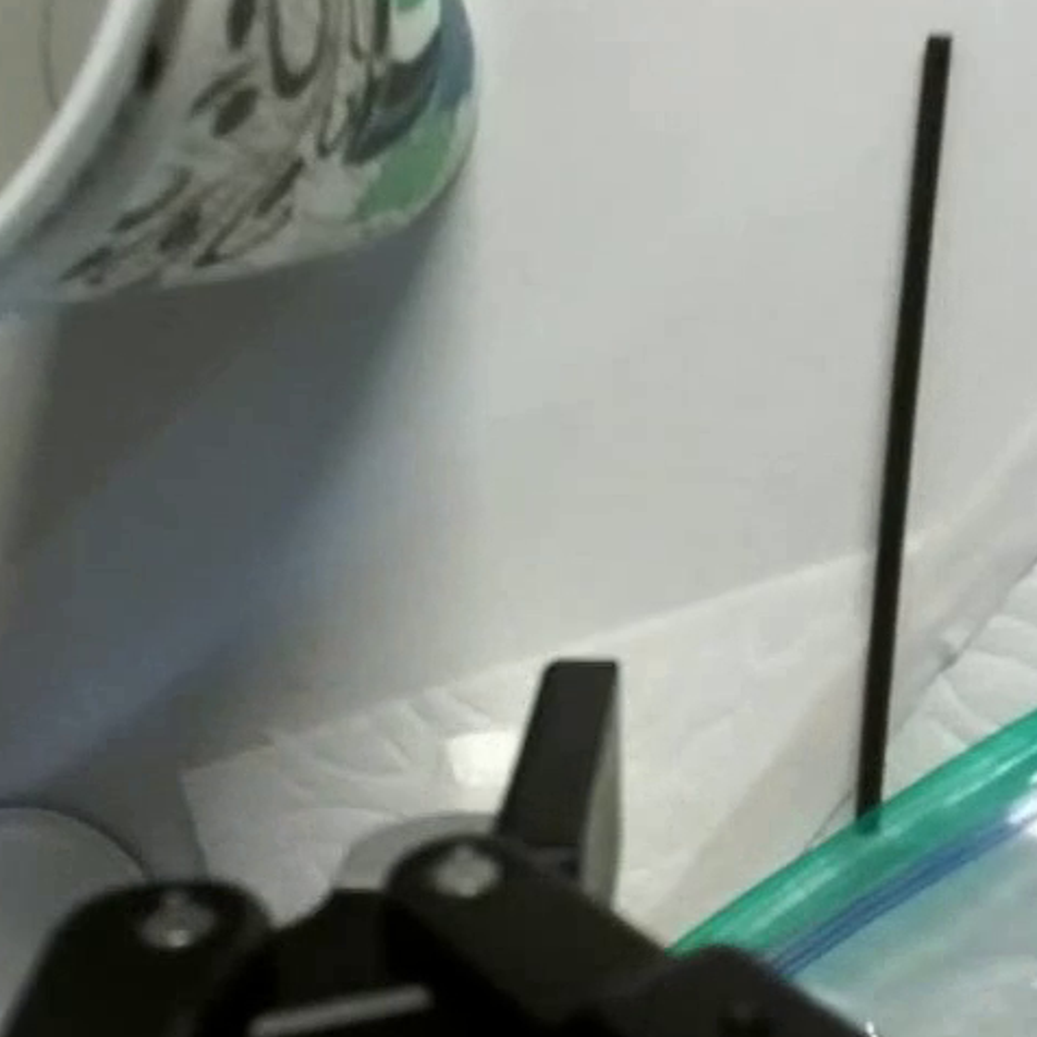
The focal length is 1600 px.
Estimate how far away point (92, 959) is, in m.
0.103
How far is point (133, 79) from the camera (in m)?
0.129
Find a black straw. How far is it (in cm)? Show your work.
Position in the image: (905, 417)
Endpoints: (863, 827), (937, 33)
Span in the image = sqrt((937 - 863)^2 + (827 - 33)^2) = 797 px
Actual span ≈ 12.0 cm
Depth = focal length * actual span / span in the image = 1600 * 12.0 / 797 = 24.1 cm
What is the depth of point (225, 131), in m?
0.153
